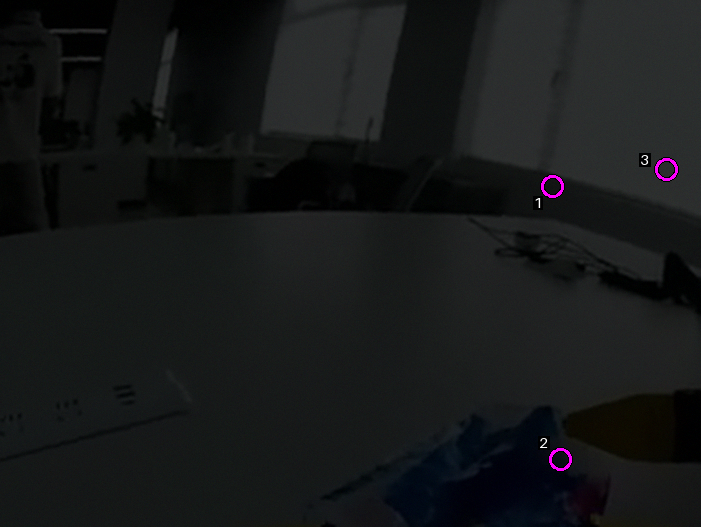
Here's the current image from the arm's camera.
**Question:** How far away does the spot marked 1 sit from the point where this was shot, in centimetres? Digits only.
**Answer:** 217

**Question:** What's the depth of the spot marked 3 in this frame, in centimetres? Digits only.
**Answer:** 175

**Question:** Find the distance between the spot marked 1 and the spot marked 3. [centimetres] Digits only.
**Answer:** 59

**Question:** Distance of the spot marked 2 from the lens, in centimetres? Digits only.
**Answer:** 21

